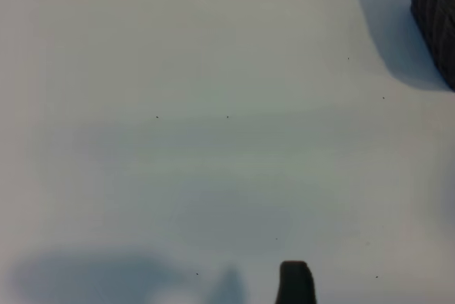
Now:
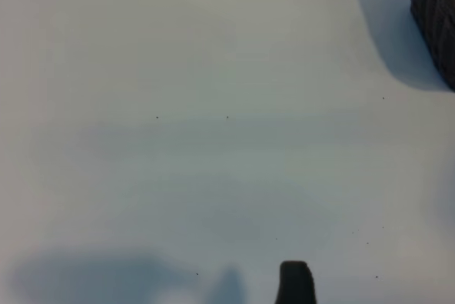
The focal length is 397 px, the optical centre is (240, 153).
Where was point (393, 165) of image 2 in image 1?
[394, 164]
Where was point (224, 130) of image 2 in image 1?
[223, 129]
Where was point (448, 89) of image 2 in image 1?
[448, 89]
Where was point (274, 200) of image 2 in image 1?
[274, 200]
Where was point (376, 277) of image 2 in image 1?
[377, 277]
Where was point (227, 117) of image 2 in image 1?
[227, 116]
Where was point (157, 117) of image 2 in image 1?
[156, 116]
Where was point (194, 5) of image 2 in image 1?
[193, 4]
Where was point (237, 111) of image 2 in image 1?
[237, 110]
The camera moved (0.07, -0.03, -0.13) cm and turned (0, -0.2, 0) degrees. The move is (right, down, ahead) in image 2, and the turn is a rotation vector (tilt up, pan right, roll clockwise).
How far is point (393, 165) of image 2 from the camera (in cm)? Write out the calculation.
Match in image 1: (394, 164)
Lens distortion: small
With the camera's turn undone = (394, 164) rotated by (0, 0.2, 0) degrees = (396, 164)
Parallax in x = 396 − 393 = 3 px, too small to triangulate
Estimated depth ≈ 30.5 cm
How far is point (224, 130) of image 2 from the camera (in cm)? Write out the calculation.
Match in image 1: (223, 129)
Lens distortion: small
With the camera's turn undone = (223, 129) rotated by (0, 0.2, 0) degrees = (224, 129)
Parallax in y = 129 − 130 = -1 px, too small to triangulate
Estimated depth ≈ 31.4 cm
